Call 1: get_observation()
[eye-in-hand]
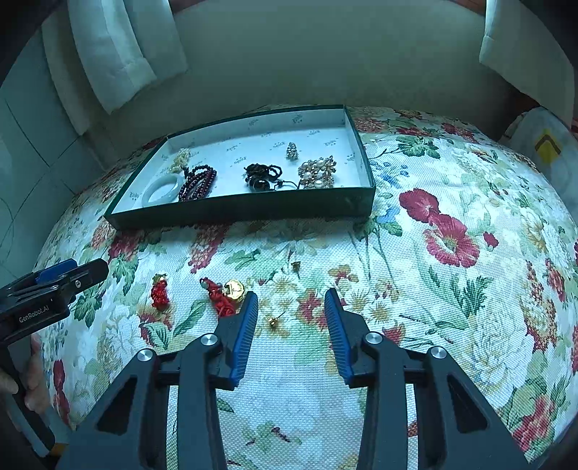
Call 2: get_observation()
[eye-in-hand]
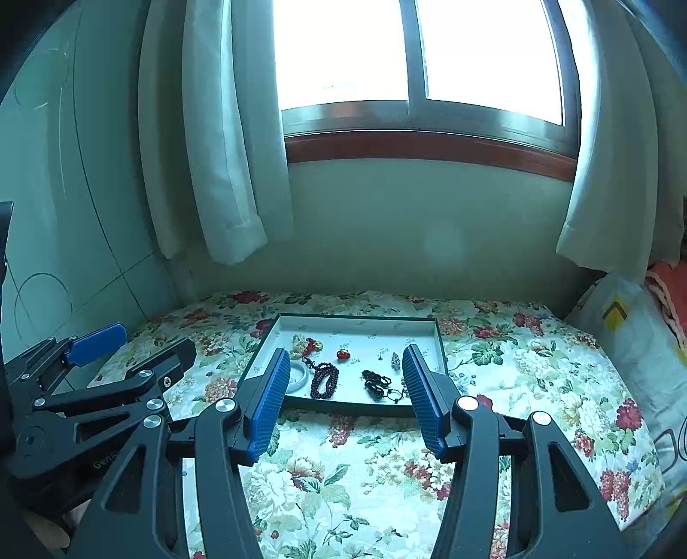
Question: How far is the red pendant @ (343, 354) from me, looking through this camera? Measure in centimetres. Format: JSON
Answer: {"value_cm": 46.5}

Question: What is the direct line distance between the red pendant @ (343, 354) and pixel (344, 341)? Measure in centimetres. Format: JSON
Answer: {"value_cm": 4.9}

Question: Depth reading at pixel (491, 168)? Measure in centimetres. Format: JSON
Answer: {"value_cm": 53.8}

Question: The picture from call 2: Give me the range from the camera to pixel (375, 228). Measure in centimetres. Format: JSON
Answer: {"value_cm": 66.4}

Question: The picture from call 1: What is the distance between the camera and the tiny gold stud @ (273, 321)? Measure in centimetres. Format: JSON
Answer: {"value_cm": 14.7}

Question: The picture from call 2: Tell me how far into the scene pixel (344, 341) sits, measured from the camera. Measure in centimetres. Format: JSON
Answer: {"value_cm": 51.1}

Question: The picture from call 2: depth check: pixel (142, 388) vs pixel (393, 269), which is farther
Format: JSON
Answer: {"value": "pixel (393, 269)"}

